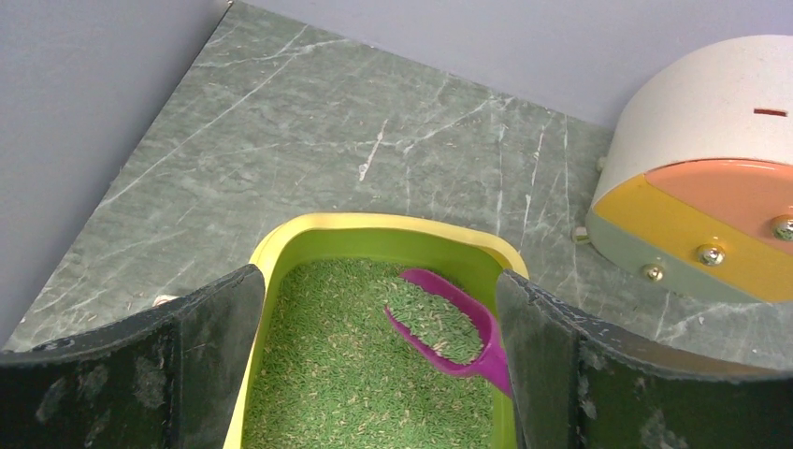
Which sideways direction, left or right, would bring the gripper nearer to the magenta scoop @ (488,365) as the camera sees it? right
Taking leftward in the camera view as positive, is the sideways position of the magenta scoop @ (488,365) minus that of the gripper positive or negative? negative
